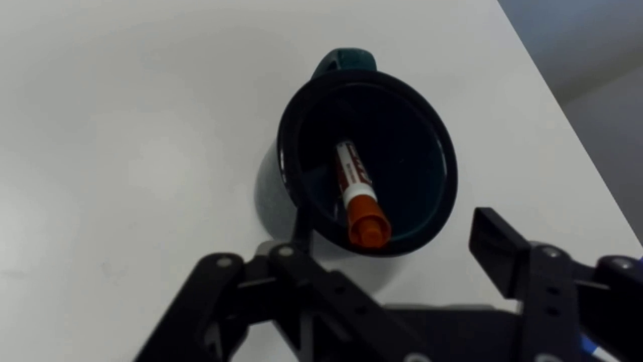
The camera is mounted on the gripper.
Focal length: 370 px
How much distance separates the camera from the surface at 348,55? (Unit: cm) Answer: About 22.3 cm from the camera.
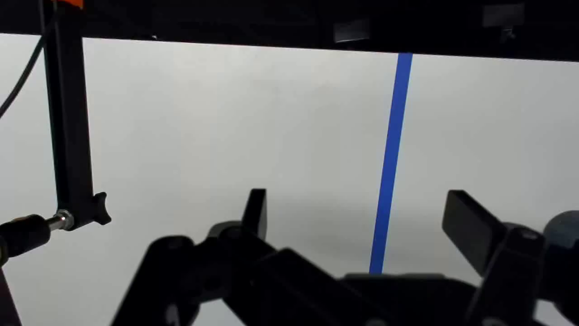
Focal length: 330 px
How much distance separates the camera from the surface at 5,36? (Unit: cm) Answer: About 68.4 cm from the camera.
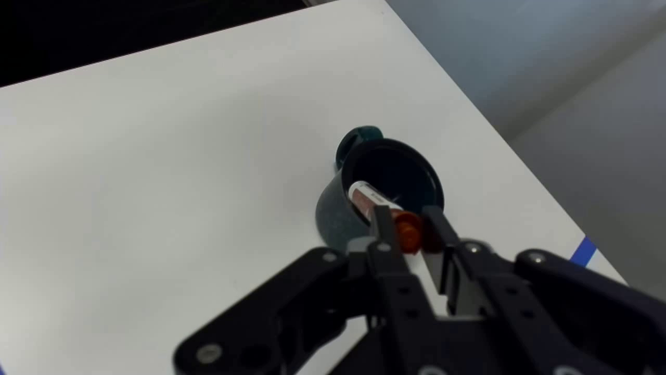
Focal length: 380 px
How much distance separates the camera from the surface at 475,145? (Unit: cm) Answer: About 54.8 cm from the camera.
